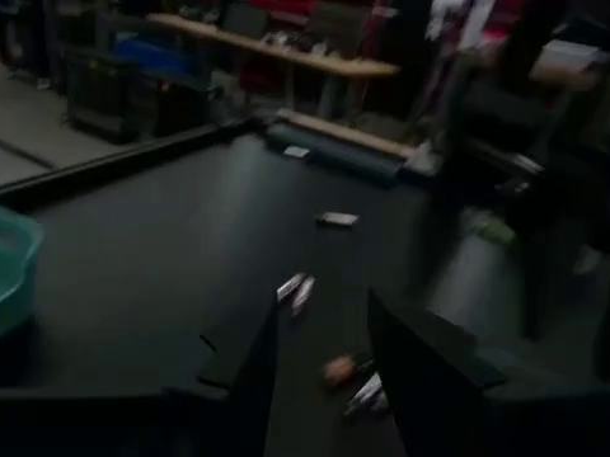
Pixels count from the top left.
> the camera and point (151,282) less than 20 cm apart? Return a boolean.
false
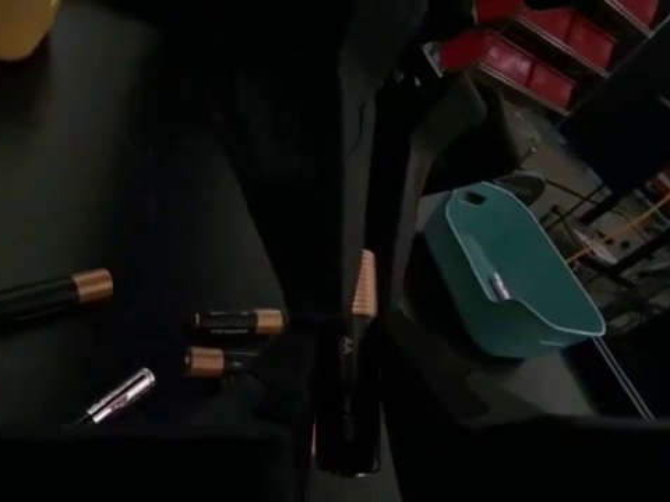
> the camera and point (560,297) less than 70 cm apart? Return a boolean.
true
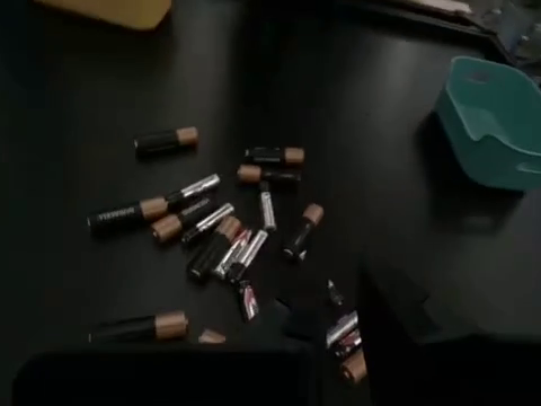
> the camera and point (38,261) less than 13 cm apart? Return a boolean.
false
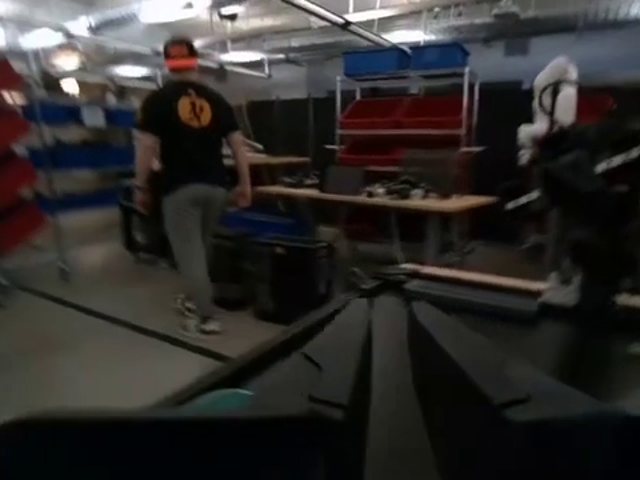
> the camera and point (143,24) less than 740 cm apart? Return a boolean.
true
